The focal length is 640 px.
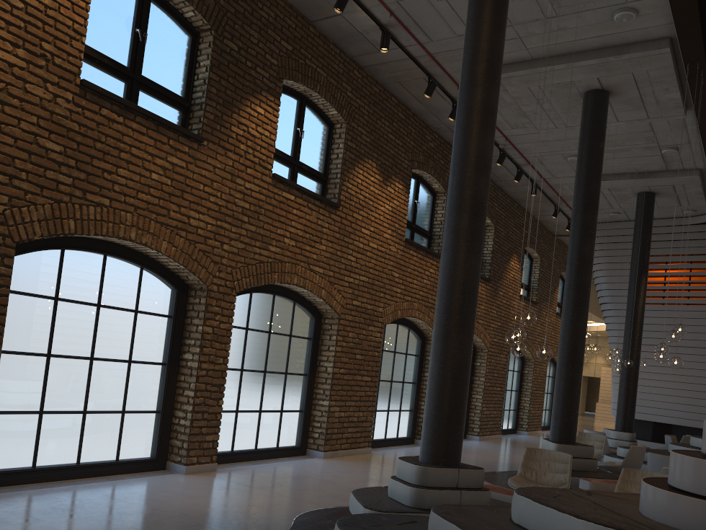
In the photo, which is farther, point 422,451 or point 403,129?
point 403,129

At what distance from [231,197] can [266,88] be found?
5.15 feet

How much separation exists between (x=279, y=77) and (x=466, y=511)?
6597 millimetres

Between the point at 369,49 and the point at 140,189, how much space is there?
457 centimetres

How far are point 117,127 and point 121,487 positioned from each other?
3.62 meters

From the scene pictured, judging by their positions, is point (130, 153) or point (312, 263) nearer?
point (130, 153)

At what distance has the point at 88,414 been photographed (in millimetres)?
6580

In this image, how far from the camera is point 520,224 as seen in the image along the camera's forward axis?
673 inches

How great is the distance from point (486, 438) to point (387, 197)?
749 centimetres

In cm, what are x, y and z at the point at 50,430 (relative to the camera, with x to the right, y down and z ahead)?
(-304, 165, 621)

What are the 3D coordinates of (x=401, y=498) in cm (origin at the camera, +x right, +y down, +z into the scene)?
(42, 202, 533)

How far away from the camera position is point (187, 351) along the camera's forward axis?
7.53m

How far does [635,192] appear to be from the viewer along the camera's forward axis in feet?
47.5

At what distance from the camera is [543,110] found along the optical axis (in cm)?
1085

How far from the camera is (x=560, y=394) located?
9.26m

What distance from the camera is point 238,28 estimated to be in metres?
7.99

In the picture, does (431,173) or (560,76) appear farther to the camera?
(431,173)

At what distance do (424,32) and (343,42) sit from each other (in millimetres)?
1235

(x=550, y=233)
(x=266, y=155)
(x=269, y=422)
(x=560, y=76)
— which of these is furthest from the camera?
(x=550, y=233)

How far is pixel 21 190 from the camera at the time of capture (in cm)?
567

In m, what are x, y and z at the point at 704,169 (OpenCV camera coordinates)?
(7.01, -1.87, 13.05)

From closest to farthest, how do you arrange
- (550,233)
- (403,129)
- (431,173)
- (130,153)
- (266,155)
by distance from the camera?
(130,153), (266,155), (403,129), (431,173), (550,233)

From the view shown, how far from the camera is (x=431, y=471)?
209 inches
